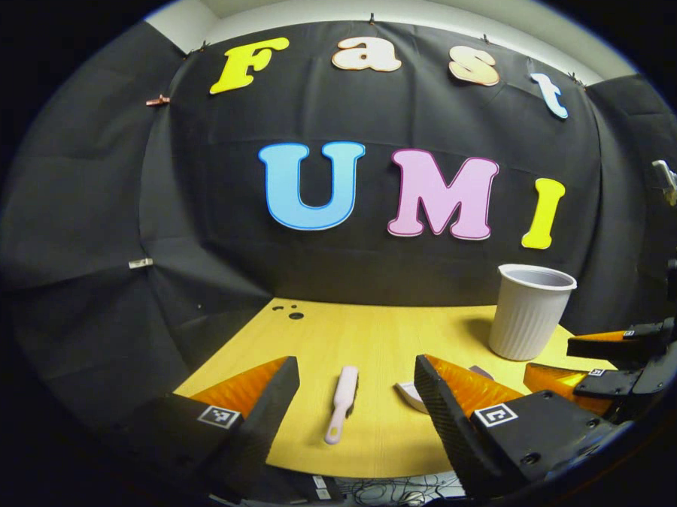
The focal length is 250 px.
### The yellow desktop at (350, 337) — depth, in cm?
Around 60.1 centimeters.

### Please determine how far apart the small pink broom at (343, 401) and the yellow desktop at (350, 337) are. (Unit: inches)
Approximately 11.0 inches.

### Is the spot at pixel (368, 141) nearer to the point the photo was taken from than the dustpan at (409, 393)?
No

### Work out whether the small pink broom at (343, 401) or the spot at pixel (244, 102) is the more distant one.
The spot at pixel (244, 102) is more distant.

